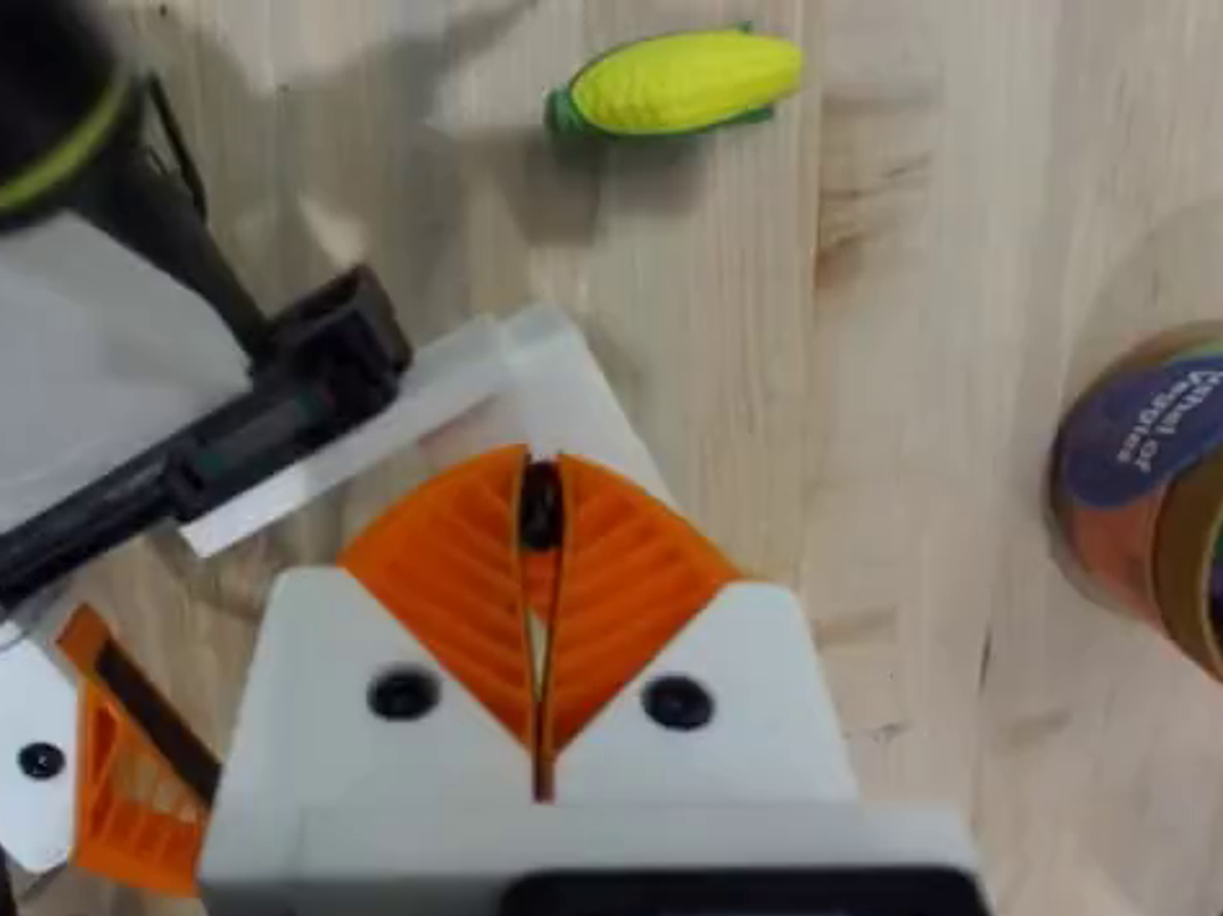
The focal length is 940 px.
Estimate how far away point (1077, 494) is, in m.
0.39
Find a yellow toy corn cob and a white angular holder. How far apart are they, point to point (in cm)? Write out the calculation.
Yellow toy corn cob: at (679, 81), depth ≈ 32.3 cm
White angular holder: at (514, 375), depth ≈ 18.9 cm
Gap across the image ≈ 12.5 cm
Depth gap = 32.3 - 18.9 = 13.4 cm
Total distance = sqrt(gap across the image^2 + depth gap^2) = sqrt(12.5^2 + 13.4^2) = 18.3 cm
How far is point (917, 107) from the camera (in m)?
0.36
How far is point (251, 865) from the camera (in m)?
0.10
